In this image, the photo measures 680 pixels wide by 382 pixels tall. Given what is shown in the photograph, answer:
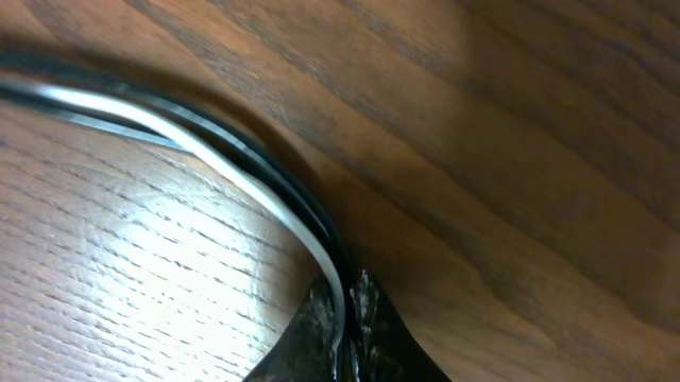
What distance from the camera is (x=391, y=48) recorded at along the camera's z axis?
8.6cm

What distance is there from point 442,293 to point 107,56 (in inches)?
4.28

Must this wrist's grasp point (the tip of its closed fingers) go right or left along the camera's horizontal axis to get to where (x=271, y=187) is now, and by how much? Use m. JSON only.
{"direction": "left", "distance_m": 0.017}

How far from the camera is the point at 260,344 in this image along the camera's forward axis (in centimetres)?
10.1

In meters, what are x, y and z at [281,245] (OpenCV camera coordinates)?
(-0.015, 0.016, 0.095)

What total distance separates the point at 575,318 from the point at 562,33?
8.0 cm

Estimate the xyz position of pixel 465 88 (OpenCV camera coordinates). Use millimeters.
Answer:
(33, -26, 88)

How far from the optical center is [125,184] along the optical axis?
92 millimetres

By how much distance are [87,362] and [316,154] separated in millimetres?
91

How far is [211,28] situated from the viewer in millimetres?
85

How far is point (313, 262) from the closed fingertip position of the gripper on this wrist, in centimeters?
1.6

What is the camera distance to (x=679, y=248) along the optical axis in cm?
9.8

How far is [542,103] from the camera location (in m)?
0.089

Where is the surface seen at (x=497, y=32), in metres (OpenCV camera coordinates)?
(0.040, -0.040, 0.086)

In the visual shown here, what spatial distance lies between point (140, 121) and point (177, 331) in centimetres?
6.0

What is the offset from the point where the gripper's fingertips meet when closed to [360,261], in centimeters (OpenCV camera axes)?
(0.7, -1.5, 0.2)

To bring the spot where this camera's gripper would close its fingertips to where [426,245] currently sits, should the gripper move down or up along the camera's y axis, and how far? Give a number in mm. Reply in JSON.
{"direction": "up", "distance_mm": 19}

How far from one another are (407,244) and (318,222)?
0.026m

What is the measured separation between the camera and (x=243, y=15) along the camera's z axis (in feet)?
0.276

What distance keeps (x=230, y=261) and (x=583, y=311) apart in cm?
10.4

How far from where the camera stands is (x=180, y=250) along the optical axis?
95 millimetres

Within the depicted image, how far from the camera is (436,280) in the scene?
9.8cm
